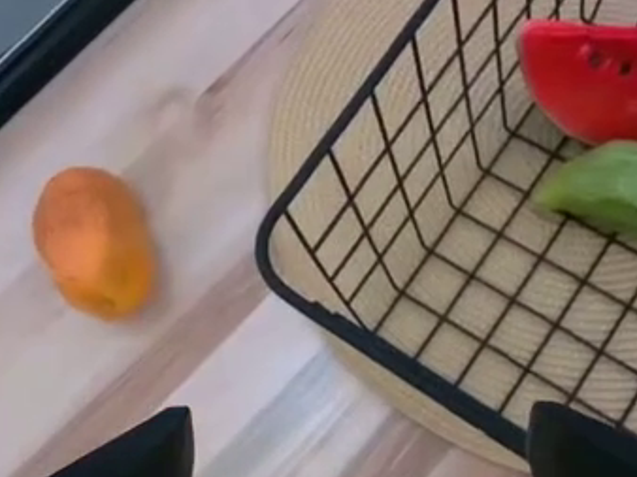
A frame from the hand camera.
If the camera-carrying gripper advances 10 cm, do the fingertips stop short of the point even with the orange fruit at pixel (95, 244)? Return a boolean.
True
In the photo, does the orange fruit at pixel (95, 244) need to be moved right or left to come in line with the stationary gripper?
Right.
